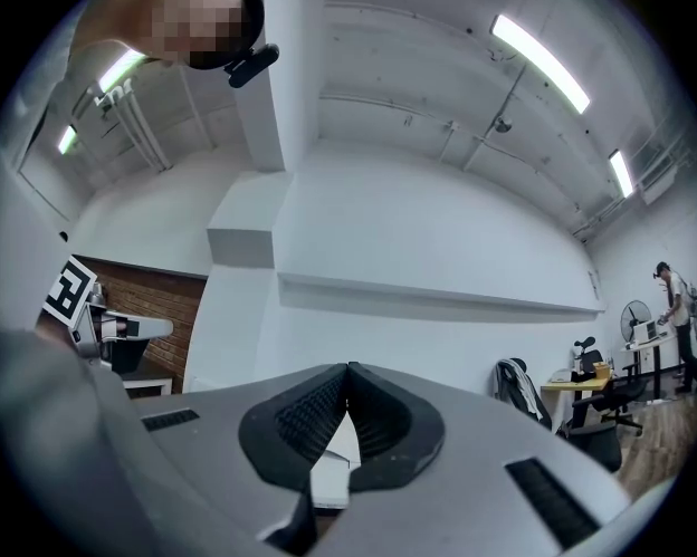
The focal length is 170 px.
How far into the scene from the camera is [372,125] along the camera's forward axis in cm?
133.3

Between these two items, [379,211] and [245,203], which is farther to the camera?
[379,211]

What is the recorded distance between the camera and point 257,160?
87.4 centimetres

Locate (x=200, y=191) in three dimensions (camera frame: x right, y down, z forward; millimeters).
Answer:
(-1322, -783, 1118)

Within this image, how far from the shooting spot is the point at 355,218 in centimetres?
104.6

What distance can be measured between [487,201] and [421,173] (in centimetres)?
74.6

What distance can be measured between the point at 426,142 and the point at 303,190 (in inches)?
55.47

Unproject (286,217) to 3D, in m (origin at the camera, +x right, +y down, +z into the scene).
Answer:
(-0.359, -0.357, 0.915)

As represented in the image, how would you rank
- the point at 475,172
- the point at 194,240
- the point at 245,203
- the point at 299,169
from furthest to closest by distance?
the point at 475,172, the point at 299,169, the point at 194,240, the point at 245,203

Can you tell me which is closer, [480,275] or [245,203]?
[245,203]

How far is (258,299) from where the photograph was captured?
2.509ft

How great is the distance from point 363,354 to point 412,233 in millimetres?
799

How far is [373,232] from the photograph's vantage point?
1.009 metres

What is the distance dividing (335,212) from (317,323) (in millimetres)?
700

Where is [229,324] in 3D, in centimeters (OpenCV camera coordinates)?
(-57.4, 22.1, 70.0)

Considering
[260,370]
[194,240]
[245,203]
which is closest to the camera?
[260,370]

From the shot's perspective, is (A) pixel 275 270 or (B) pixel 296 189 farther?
(B) pixel 296 189

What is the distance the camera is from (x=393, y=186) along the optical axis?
1.218 meters

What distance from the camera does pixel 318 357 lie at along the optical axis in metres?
0.855

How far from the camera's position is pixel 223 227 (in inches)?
28.98

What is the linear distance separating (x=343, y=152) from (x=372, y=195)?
687 mm

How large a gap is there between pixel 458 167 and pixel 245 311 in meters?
2.392

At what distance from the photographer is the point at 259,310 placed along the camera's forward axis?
0.744 meters
